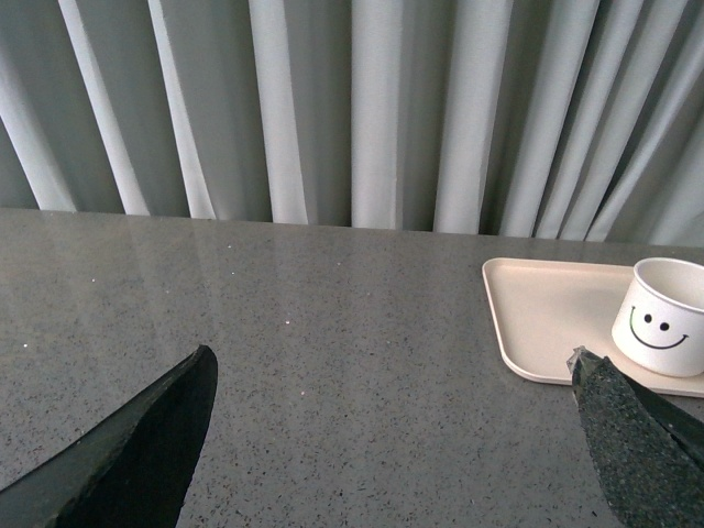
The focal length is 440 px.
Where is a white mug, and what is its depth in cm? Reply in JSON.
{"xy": [658, 327], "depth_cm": 40.0}
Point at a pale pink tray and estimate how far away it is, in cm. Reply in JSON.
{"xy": [551, 307], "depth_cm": 51.9}
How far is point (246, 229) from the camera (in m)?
0.69
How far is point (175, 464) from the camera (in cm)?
8.2
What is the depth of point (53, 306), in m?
0.51
